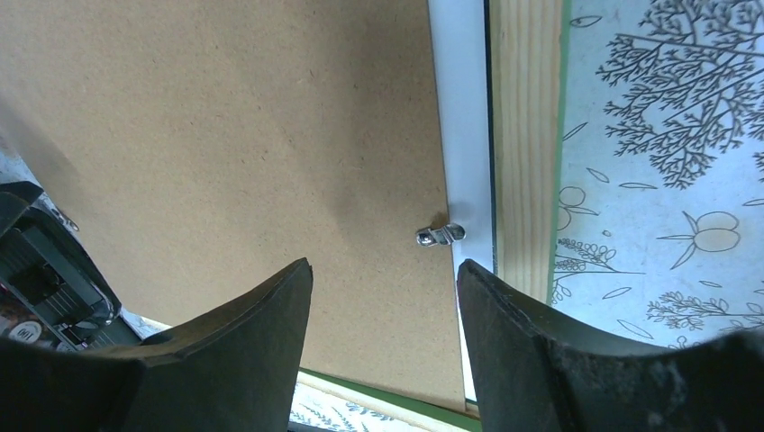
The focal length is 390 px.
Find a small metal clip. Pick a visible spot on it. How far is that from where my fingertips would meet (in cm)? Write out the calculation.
Where the fingertips would meet: at (383, 268), depth: about 14.9 cm
Small metal clip: at (431, 236), depth: about 15.5 cm
Forward = object depth - fingertip depth = 15.5 - 14.9 = 0.6 cm
Right of the fingertips: about 1.9 cm
Down from the fingertips: about -1.2 cm
Distance = sqrt(forward^2 + right^2 + down^2) = sqrt(0.6^2 + 1.9^2 + (-1.2)^2) = 2.3 cm
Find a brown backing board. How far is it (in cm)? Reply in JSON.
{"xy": [218, 125], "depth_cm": 17.2}
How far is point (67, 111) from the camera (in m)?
0.215
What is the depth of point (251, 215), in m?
0.196
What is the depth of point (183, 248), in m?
0.243
